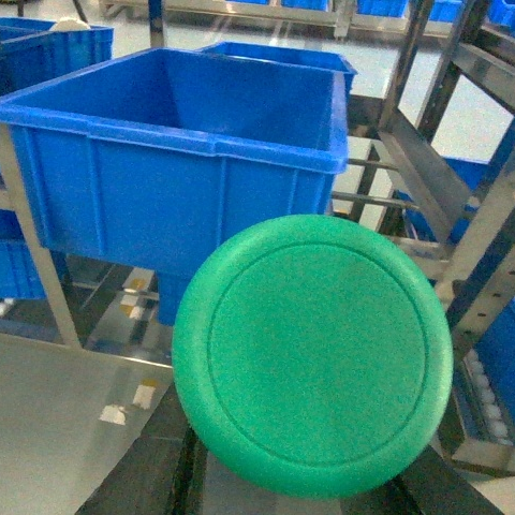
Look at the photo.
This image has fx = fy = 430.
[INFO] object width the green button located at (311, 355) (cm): 4
